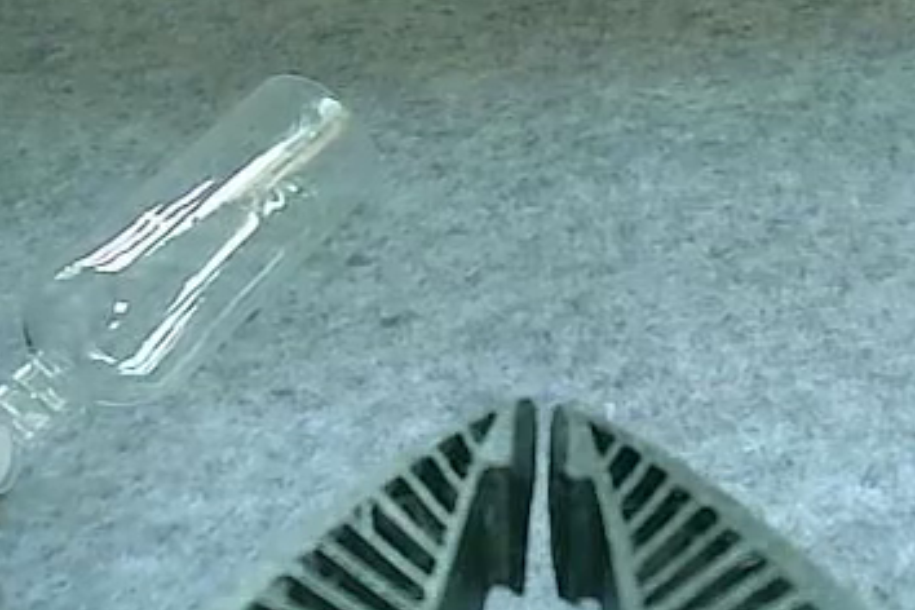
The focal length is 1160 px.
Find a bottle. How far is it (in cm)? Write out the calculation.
Position in the image: (153, 288)
Endpoints: (13, 428), (340, 101)
Size in the image = √((340 - 13)² + (428 - 101)²) = 462 px
Physical size ≈ 13.6 cm
Depth = focal length × physical size / size in the image = 1160 × 13.6 / 462 = 34.1 cm
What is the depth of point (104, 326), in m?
0.301
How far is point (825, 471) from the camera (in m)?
0.242
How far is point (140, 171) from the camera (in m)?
0.354
